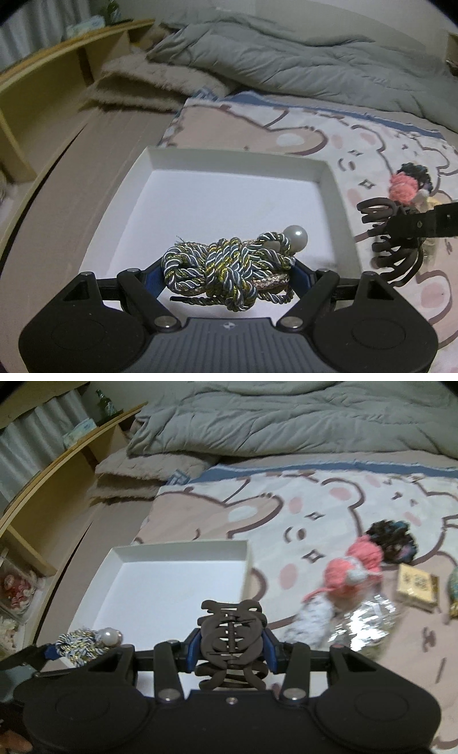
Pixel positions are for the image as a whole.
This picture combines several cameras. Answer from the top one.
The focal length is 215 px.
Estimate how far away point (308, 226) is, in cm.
29.9
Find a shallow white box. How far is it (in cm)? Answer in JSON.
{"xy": [155, 159], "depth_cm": 35.9}
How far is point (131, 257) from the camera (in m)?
0.27
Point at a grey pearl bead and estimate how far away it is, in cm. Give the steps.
Position in the image: (298, 236)
Endpoints: (291, 225), (301, 250)
Apparent span = √((301 − 291)² + (250 − 225)²) = 27 px
Real span ≈ 1.8 cm
Distance = focal length × real span ÷ apparent span = 215 × 1.8 ÷ 27 = 14.3 cm
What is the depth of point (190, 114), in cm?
46.6
